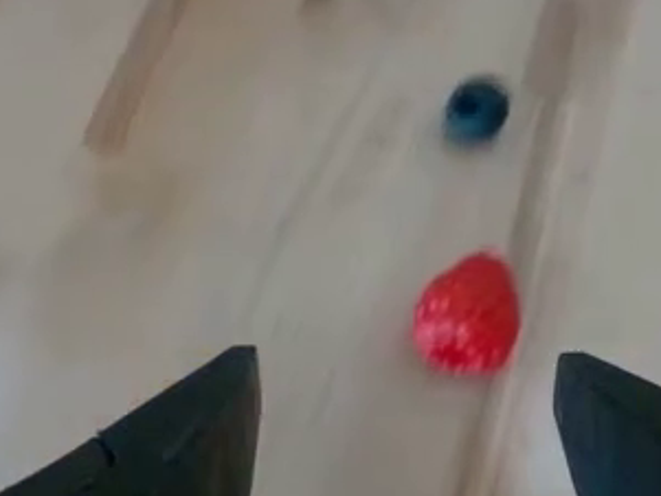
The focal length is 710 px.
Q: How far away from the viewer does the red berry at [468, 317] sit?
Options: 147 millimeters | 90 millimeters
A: 147 millimeters
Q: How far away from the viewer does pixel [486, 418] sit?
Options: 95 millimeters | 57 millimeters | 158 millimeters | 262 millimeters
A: 158 millimeters
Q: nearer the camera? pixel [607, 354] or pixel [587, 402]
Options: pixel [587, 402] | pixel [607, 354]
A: pixel [587, 402]
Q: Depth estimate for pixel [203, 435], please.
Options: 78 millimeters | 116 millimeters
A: 78 millimeters
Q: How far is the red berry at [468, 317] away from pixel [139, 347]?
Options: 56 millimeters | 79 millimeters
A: 79 millimeters
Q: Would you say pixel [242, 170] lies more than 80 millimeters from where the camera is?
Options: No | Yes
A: Yes
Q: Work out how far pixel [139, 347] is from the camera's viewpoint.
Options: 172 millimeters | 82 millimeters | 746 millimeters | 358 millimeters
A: 172 millimeters
